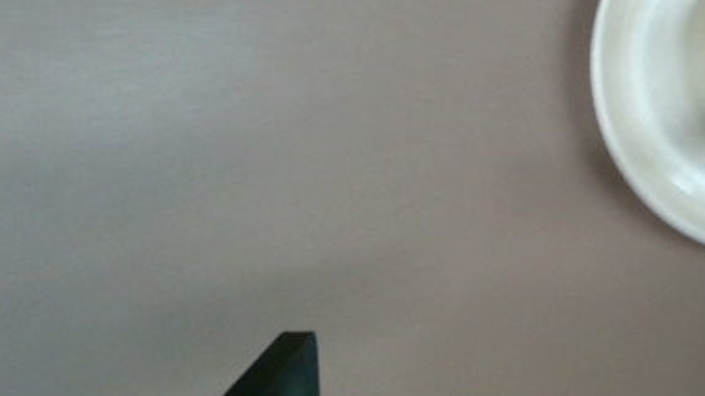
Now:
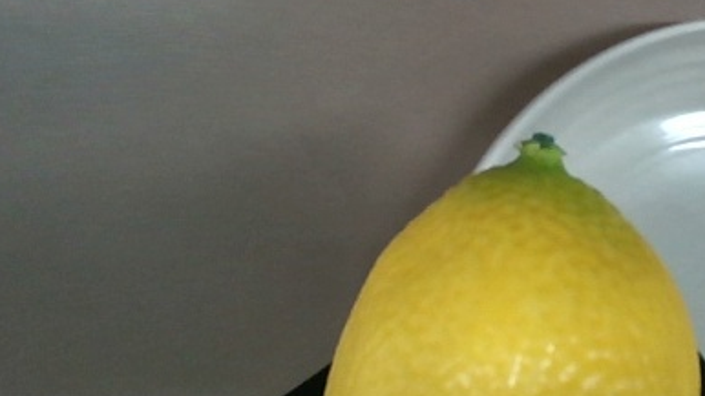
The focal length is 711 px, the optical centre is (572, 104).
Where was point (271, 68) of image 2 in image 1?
out of view
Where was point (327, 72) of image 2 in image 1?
out of view
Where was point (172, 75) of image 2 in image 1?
out of view
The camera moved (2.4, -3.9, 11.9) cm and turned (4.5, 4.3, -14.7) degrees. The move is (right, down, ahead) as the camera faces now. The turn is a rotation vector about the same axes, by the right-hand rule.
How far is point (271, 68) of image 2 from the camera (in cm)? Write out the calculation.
In image 1: out of view, so can't triangulate
Estimated depth ≈ 22.2 cm
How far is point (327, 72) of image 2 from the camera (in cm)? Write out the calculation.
In image 1: out of view, so can't triangulate
Estimated depth ≈ 22.5 cm
